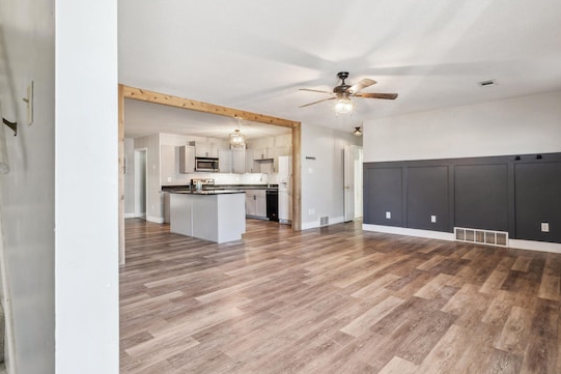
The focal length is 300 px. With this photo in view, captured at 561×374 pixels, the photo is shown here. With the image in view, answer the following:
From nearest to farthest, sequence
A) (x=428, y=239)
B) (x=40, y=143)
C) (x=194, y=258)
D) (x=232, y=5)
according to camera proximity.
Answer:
(x=40, y=143)
(x=232, y=5)
(x=194, y=258)
(x=428, y=239)

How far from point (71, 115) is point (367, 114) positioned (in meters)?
6.17

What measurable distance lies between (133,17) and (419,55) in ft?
9.40

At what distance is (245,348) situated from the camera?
7.15 ft

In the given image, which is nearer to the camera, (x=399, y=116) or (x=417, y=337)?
(x=417, y=337)

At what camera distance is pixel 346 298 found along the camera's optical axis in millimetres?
2994

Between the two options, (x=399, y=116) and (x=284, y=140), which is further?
(x=284, y=140)

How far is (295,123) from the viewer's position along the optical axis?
690 centimetres

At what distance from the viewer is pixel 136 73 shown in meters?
3.84

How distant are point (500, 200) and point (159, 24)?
5822 millimetres

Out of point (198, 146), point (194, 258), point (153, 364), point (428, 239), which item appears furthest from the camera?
point (198, 146)

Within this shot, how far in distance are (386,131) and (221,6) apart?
507 cm

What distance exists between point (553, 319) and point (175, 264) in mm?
4131

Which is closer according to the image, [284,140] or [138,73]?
[138,73]

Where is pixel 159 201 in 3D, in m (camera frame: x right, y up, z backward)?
(-3.28, -0.38, -8.31)

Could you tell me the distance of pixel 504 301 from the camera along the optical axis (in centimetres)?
287

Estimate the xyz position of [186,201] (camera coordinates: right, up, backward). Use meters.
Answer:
(-1.93, -0.28, -6.27)

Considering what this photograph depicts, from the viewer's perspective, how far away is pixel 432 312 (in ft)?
8.78

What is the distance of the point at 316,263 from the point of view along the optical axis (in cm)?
421

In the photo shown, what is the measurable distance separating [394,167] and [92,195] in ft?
21.3

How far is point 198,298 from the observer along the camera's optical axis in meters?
3.05

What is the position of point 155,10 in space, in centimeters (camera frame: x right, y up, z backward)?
(-104, 147, -247)

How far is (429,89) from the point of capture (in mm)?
4441
